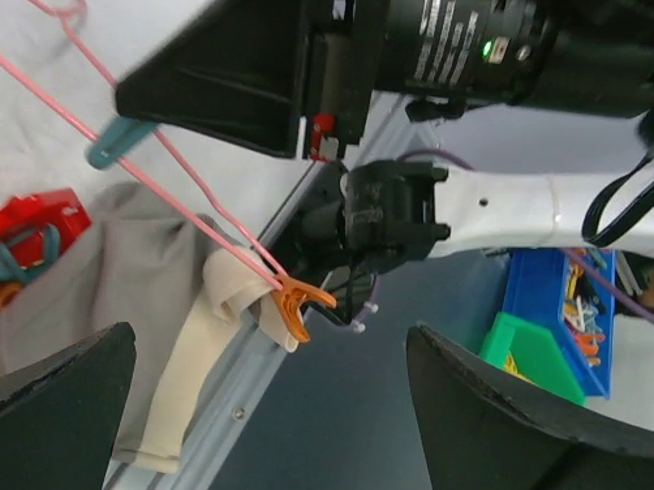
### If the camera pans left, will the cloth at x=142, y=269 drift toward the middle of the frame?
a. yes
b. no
a

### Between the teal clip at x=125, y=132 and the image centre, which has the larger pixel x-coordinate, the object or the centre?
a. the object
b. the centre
b

